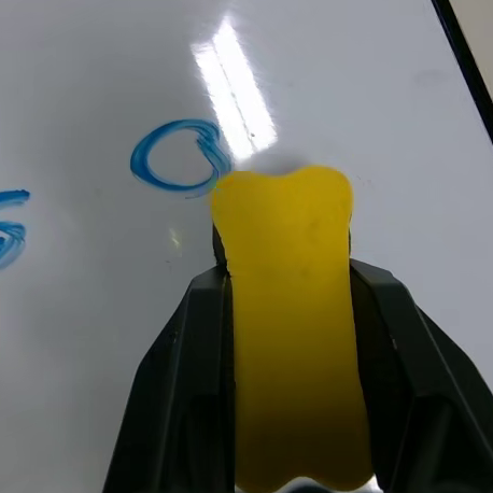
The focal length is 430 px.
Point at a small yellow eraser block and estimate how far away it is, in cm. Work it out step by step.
Location: (283, 224)
Edge pixels: (279, 176), (301, 475)
Size in the image = √((301 − 279)² + (475 − 176)²) = 300 px
Physical size ≈ 5.6 cm
Distance = focal length × physical size / size in the image = 430 × 5.6 / 300 = 8.0 cm
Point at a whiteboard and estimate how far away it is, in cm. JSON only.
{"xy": [115, 78], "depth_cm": 11.5}
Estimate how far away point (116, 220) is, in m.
0.115
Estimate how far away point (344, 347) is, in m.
0.079
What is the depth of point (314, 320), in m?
0.081
